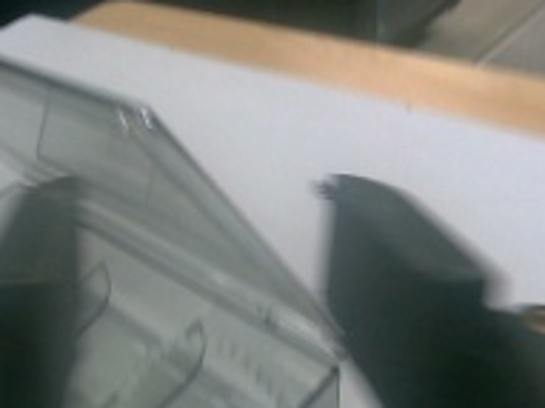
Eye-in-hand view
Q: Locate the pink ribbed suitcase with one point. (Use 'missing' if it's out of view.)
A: missing
Q: Do you think the box near (x=129, y=403) or the spot at pixel (x=186, y=101) is closer to the camera? (Use 'missing' if it's out of view.)
A: The box near (x=129, y=403)
